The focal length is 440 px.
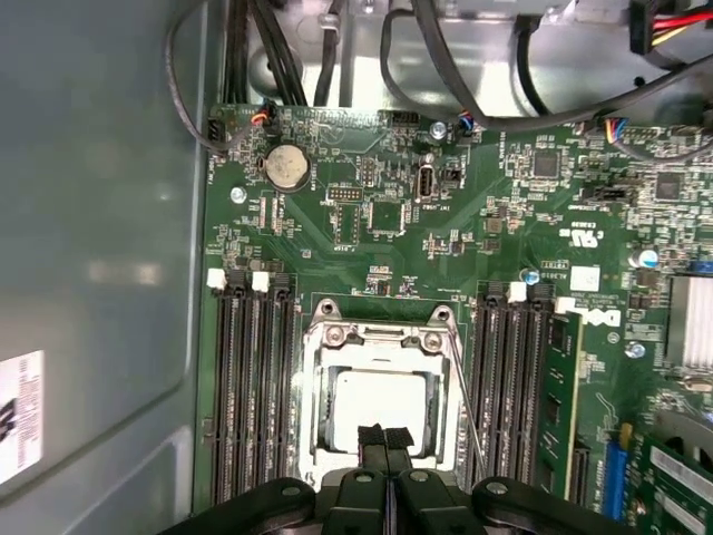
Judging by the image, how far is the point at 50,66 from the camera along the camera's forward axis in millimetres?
115

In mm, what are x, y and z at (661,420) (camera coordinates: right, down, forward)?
(128, 62, 184)

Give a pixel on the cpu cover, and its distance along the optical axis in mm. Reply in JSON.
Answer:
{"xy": [378, 336], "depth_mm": 208}

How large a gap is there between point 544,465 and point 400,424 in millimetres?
68

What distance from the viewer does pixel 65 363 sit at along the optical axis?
4.95 inches

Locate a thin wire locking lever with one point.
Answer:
[467, 402]

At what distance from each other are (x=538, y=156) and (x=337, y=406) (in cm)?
15.2

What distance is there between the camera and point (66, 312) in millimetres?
125

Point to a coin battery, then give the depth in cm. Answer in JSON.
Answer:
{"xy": [284, 166], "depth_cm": 20.7}

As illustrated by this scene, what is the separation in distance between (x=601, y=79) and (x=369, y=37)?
0.119 meters

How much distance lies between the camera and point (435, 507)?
0.314 feet

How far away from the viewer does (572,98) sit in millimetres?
220

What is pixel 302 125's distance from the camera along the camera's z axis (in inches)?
8.35

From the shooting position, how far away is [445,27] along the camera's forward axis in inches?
8.72

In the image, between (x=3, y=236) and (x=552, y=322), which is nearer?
(x=3, y=236)

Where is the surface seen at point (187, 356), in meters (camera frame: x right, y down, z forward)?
(-0.081, 0.039, 0.210)

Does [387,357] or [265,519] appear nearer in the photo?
[265,519]

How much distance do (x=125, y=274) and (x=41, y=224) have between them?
0.140 feet

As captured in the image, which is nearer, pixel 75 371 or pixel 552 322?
pixel 75 371

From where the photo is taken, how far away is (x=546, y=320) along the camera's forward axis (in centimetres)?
20.5

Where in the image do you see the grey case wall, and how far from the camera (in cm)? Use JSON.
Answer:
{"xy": [101, 223], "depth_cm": 14.0}
